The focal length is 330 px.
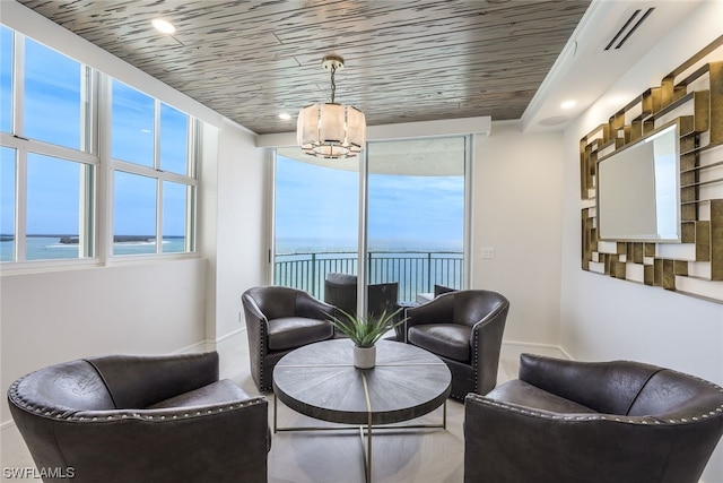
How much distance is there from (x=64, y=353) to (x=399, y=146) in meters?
3.69

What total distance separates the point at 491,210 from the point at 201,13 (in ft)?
10.5

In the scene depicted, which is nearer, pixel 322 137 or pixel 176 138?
pixel 322 137

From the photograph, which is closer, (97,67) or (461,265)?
(97,67)

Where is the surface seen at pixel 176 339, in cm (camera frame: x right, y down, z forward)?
(-186, 99, 336)

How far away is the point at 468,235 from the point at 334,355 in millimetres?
2385

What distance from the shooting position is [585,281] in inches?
119

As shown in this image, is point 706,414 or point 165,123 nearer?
point 706,414

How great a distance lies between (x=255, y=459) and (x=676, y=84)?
2.71 meters

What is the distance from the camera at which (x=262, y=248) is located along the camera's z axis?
458 centimetres

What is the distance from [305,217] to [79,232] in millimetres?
2438

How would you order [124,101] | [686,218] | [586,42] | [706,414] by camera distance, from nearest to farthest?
[706,414], [686,218], [586,42], [124,101]

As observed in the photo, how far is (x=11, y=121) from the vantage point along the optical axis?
2.15 meters

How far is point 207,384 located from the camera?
1.84 m

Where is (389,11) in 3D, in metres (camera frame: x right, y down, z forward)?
(0.16, -1.35, 1.96)

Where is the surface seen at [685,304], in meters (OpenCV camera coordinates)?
(1.66, 0.32, 1.71)

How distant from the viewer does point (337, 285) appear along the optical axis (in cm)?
444

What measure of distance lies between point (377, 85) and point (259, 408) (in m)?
2.66

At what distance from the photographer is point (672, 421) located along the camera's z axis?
1.05 meters

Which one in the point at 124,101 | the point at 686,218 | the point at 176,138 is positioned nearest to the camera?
the point at 686,218

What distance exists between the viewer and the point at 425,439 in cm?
212

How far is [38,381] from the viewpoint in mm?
1224

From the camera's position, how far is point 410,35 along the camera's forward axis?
2195mm
